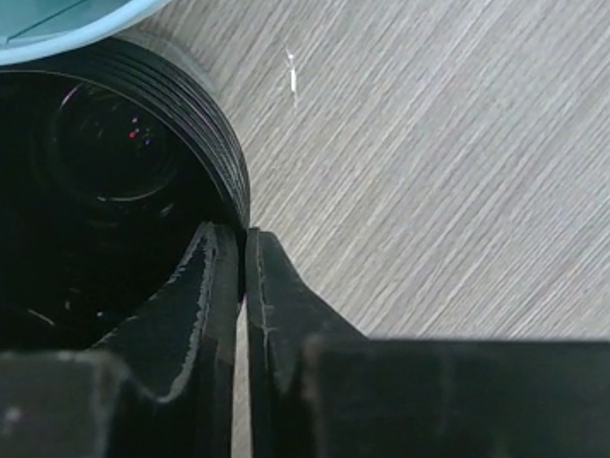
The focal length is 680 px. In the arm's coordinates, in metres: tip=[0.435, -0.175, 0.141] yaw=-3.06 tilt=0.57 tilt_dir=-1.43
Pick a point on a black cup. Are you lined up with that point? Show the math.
Black cup: at (21, 203)
Going straight down, the gripper lands at: (253, 108)
Offset right in the picture ≈ -0.071 m
Offset up in the picture ≈ -0.016 m
Picture right, in the arm's axes = (cos(yaw), sin(yaw)) = (cos(-3.06), sin(-3.06)) = (-0.997, -0.082)
Picture up, in the arm's axes = (-sin(yaw), cos(yaw)) = (0.082, -0.997)
Move = offset right · picture right + offset up · picture up = -0.071 · (-0.997, -0.082) + (-0.016) · (0.082, -0.997) = (0.069, 0.022) m
Target = tip + move = (0.435, -0.175) + (0.069, 0.022) = (0.504, -0.153) m
Distance to move = √(0.069² + 0.022²) = 0.072 m
Lined up (within 0.02 m)? 0.072 ≥ 0.02, so no
